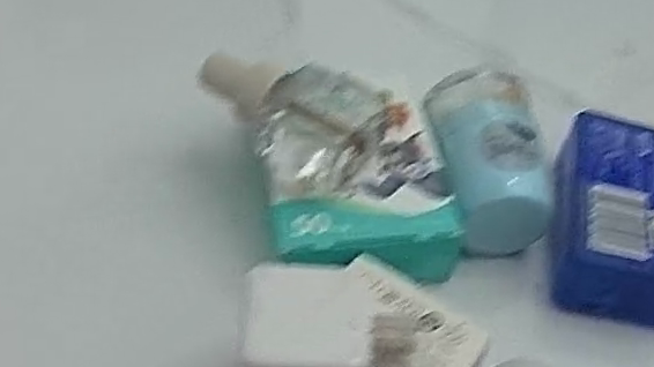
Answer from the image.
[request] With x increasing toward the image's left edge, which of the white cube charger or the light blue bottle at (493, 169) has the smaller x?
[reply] the light blue bottle
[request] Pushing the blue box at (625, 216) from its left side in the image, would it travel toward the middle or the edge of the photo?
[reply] the edge
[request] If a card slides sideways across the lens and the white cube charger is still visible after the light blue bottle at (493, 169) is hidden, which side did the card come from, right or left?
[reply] right
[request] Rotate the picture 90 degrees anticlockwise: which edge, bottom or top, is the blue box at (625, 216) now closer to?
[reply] top
